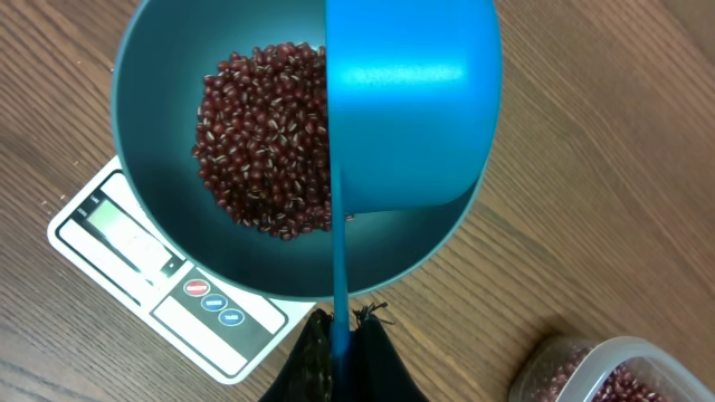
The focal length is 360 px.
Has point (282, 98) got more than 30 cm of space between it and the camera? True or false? false
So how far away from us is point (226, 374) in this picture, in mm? 231 mm.
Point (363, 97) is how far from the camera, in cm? Close to 9.2 cm.
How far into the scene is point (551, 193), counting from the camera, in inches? Its depth is about 11.8 in.
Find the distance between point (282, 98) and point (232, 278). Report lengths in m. Just about 0.103 m.
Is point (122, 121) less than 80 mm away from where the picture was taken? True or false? false
